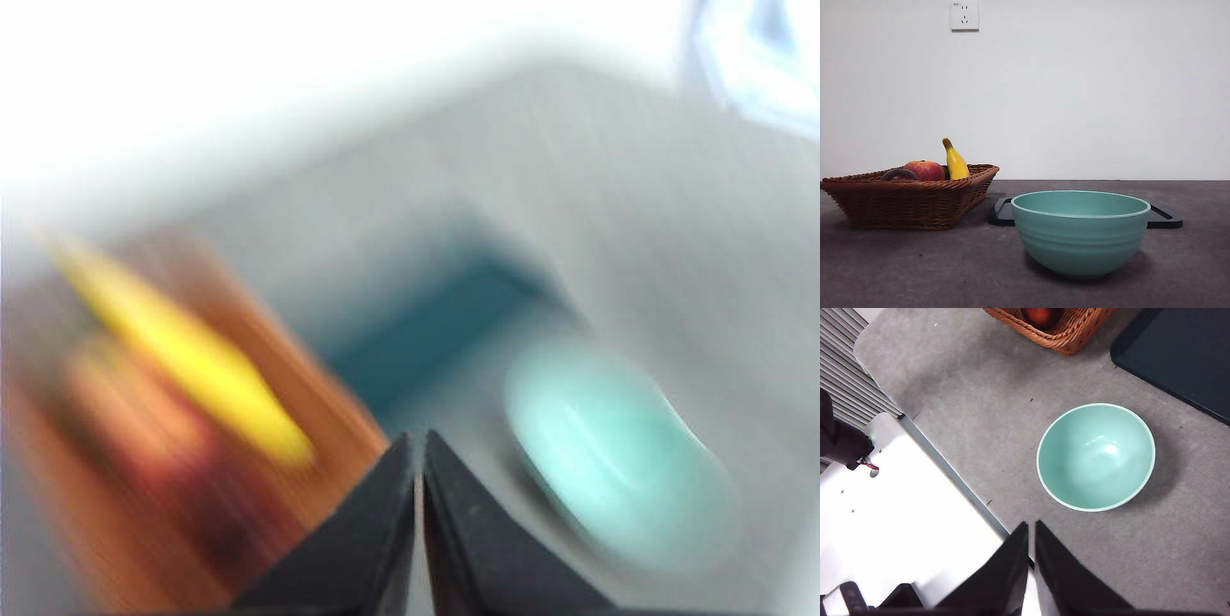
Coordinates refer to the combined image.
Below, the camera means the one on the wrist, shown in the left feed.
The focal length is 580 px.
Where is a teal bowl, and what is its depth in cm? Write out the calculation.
Pixel: (615, 450)
Edges: (525, 352), (701, 561)
Size in pixels = sqrt((701 - 525)**2 + (561 - 352)**2) = 273 px
Actual size ~ 20.9 cm
Distance from the camera = focal length * actual size / size in pixels = 580 * 20.9 / 273 = 44.4 cm
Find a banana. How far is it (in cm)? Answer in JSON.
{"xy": [194, 360], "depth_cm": 45.1}
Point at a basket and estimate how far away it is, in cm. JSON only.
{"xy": [77, 515], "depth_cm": 36.0}
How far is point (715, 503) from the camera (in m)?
0.431
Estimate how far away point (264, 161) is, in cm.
73.7
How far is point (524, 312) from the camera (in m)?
0.569
